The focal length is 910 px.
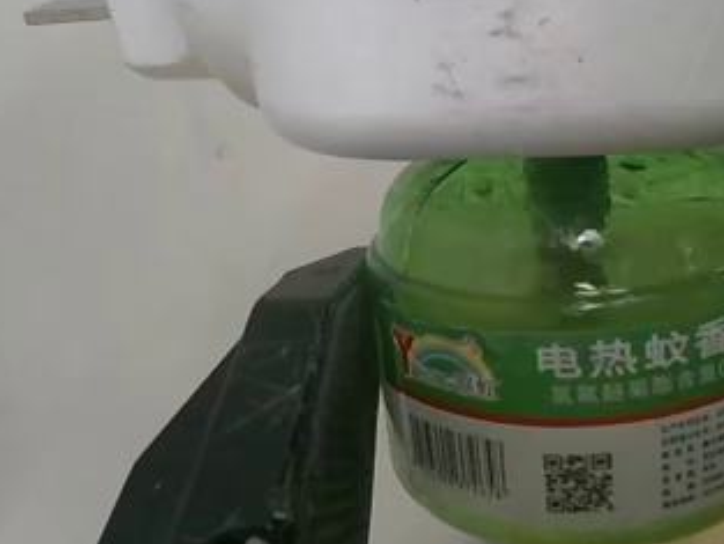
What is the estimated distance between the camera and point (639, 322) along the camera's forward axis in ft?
0.24

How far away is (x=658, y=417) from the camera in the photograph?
0.248ft

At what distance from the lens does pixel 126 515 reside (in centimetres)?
6.6

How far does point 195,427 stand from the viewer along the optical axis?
7.1 centimetres

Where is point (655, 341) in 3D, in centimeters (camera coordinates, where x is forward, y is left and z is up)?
(7.3, -2.4, -0.6)

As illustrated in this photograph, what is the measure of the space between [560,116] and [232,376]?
34mm

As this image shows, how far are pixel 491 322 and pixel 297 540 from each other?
0.02 metres

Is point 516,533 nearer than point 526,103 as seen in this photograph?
No

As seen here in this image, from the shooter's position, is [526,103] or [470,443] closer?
[526,103]

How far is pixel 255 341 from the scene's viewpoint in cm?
8.0

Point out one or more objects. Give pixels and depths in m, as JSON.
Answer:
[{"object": "green liquid bottle", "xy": [579, 380], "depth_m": 0.075}]

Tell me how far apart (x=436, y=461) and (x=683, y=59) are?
4.5cm

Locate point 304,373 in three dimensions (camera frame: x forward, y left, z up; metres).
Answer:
(0.074, 0.004, -0.008)

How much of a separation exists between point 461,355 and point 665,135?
0.03 metres

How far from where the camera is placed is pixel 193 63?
86mm

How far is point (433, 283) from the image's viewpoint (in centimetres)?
8.0

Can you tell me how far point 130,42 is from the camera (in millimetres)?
86
